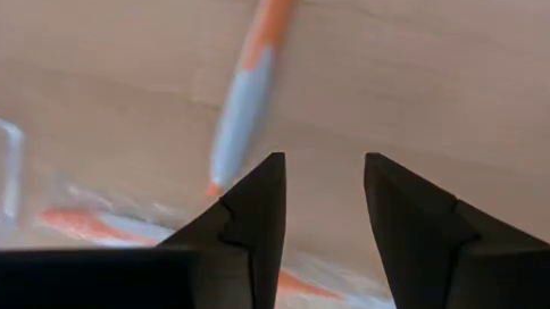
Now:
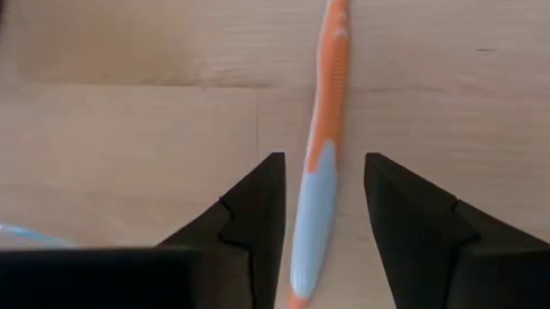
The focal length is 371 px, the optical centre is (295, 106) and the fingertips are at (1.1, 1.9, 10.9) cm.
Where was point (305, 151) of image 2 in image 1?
[241, 48]
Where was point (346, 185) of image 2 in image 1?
[280, 88]
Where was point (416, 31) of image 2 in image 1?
out of view
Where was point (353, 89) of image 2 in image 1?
out of view
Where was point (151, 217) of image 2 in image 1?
[76, 98]
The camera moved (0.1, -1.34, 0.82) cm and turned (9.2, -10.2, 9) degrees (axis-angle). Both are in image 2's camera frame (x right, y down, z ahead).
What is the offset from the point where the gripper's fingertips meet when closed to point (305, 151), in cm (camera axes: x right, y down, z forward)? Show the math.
In image 1: (241, 48)
Lens distortion: small
With the camera's turn undone = (241, 48) rotated by (-9.2, 10.2, -9) degrees = (304, 112)
Disparity in y = 112 - 151 = -39 px
Pixels from centre = 112 - 106 = 6 px
Depth = (focal length · move down - pixels from centre · move ahead) / disparity = (371 · (-1.34) - 6 · 0.82) / (-39) = (-497.14 - 4.92) / (-39) = -502.06 / (-39) = 12.9 cm
Right of the camera = (x - centre x) · depth / focal length = (305 - 295) · 12.9 / 371 = 0.3 cm
Down from the camera = (y - centre y) · depth / focal length = (151 - 106) · 12.9 / 371 = 1.6 cm
Offset = (right, down, depth) - fingertips = (0.3, 1.6, 12.9) - (1.1, 1.9, 10.9) = (-0.8, -0.3, 2.0) cm
Is that point where the fingertips would close? no
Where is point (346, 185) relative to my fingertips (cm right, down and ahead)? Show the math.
In image 1: (280, 88)
Lens distortion: small
With the camera's turn undone = (280, 88) rotated by (-9.2, 10.2, -9) degrees = (348, 145)
Disparity in y = 145 - 185 = -40 px
Pixels from centre = 145 - 106 = 39 px
Depth = (focal length · move down - pixels from centre · move ahead) / disparity = (371 · (-1.34) - 39 · 0.82) / (-40) = (-497.14 - 31.98) / (-40) = -529.12 / (-40) = 13.2 cm
Right of the camera = (x - centre x) · depth / focal length = (346 - 295) · 13.2 / 371 = 1.8 cm
Down from the camera = (y - centre y) · depth / focal length = (185 - 106) · 13.2 / 371 = 2.8 cm
Offset = (right, down, depth) - fingertips = (1.8, 2.8, 13.2) - (1.1, 1.9, 10.9) = (0.7, 0.9, 2.3) cm
Is that point where the fingertips would close? no
